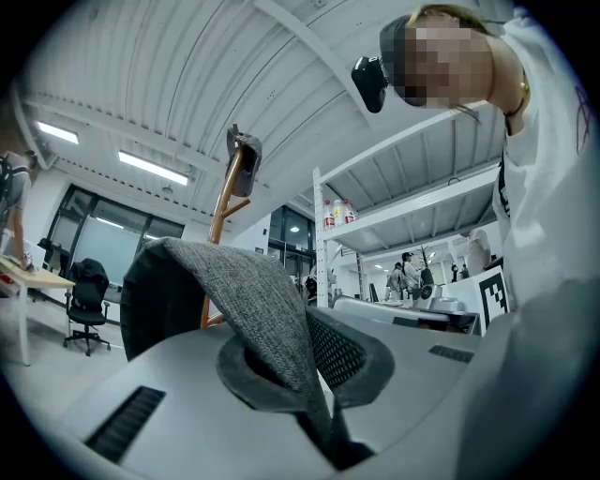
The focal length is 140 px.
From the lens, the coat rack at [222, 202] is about 15 inches away.
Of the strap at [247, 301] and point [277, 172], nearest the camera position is the strap at [247, 301].
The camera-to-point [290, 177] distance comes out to 89 inches.
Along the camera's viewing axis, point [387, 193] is 41 inches out.
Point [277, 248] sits 200 inches from the camera.
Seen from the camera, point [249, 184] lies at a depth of 19 inches.
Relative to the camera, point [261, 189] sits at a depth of 94 inches.
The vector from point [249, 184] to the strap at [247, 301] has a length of 20 inches.
